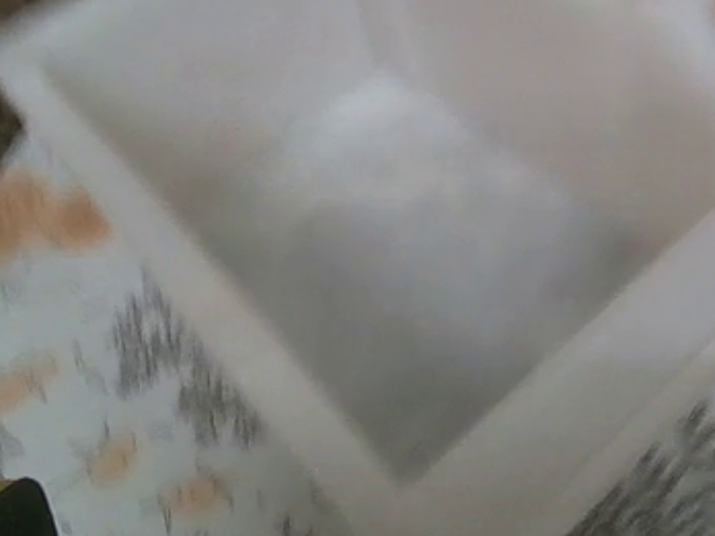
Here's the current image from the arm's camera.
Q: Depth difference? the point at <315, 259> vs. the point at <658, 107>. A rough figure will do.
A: 0.07 metres.
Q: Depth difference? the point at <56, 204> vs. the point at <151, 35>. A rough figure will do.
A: 0.07 metres.
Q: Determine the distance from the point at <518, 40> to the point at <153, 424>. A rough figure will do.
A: 0.15 metres.
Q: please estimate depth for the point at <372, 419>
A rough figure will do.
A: 0.21 metres.
